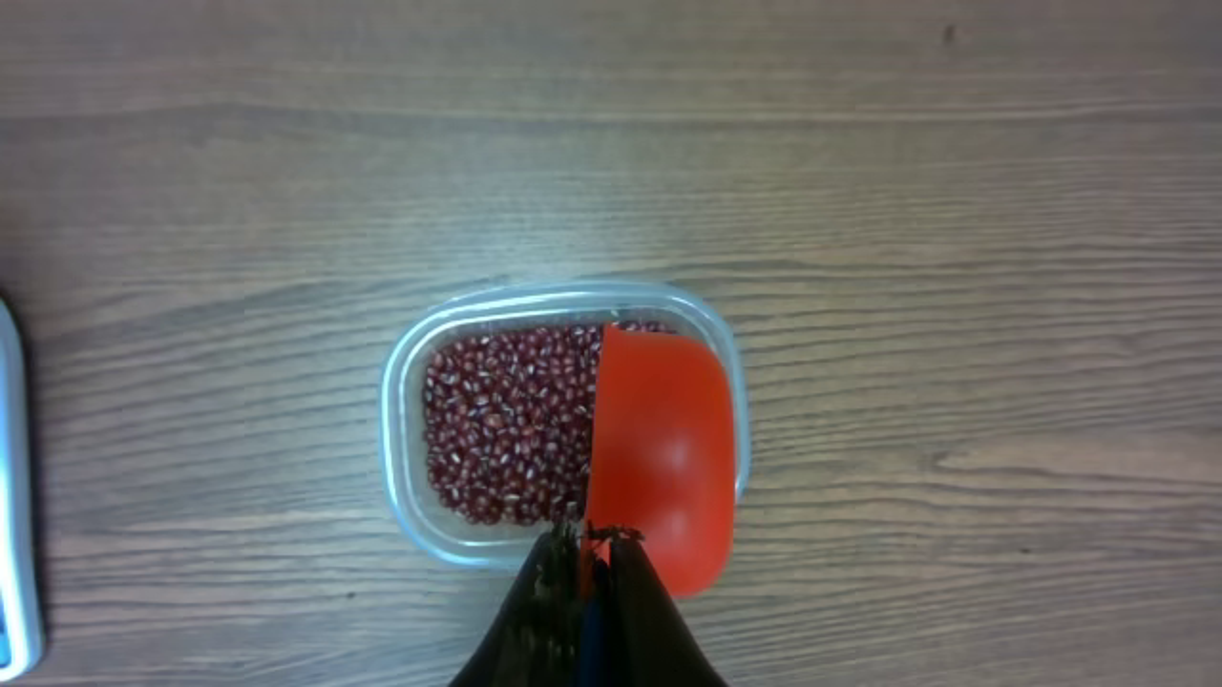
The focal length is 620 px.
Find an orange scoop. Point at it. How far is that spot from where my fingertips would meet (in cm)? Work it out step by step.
Where the fingertips would meet: at (604, 568), depth: about 9.5 cm
Orange scoop: at (663, 411), depth: about 12.2 cm
Forward = object depth - fingertip depth = 12.2 - 9.5 = 2.7 cm
Right of the fingertips: about 1.1 cm
Down from the fingertips: about -2.1 cm
Total distance = sqrt(forward^2 + right^2 + down^2) = sqrt(2.7^2 + 1.1^2 + (-2.1)^2) = 3.6 cm
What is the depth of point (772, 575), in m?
0.346
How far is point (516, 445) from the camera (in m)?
0.288
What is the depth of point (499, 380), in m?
0.296
